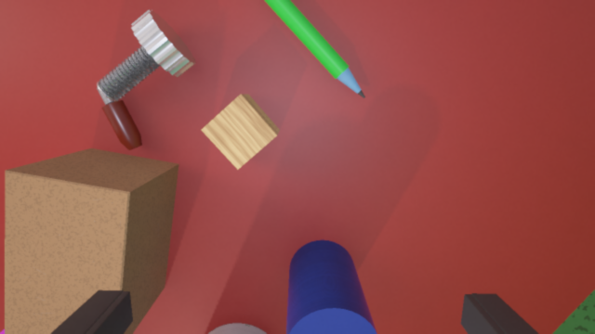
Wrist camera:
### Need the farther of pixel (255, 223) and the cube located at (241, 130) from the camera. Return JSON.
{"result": "pixel (255, 223)"}

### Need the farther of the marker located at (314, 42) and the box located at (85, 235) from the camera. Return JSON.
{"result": "marker"}

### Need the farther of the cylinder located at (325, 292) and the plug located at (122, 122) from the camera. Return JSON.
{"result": "plug"}

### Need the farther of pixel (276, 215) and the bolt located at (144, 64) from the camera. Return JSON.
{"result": "pixel (276, 215)"}

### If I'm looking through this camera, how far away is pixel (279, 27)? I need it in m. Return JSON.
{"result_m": 0.223}

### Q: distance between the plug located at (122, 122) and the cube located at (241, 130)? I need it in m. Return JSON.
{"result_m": 0.084}

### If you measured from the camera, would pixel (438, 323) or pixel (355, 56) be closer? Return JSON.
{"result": "pixel (355, 56)"}

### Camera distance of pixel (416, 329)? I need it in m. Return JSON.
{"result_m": 0.270}

